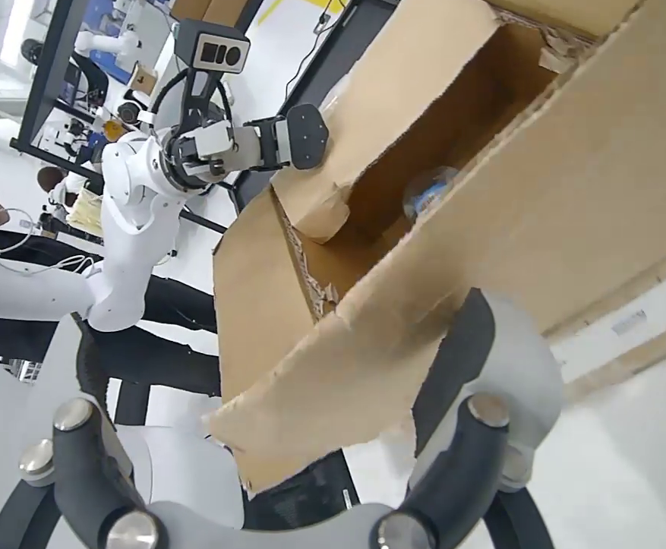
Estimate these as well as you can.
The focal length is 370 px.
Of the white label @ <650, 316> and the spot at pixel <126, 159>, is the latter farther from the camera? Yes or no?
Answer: Yes
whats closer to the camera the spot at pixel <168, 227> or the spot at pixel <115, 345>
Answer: spot at pixel <168, 227>
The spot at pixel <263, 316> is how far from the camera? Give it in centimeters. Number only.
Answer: 34.1
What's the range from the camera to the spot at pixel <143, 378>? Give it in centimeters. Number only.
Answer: 87.9
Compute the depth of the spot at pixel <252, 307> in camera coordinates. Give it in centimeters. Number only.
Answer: 35.7
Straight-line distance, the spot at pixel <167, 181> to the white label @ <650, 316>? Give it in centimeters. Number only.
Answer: 40.5
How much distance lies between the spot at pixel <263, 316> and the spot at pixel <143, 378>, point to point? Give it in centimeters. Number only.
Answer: 71.3
